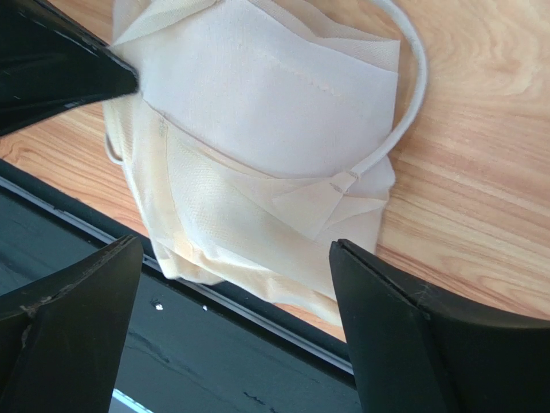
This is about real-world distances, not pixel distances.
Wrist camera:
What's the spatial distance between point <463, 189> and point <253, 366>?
I'd say 17.3 cm.
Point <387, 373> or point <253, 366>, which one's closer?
Point <387, 373>, by the look of it.
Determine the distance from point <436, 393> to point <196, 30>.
The distance is about 15.4 cm.
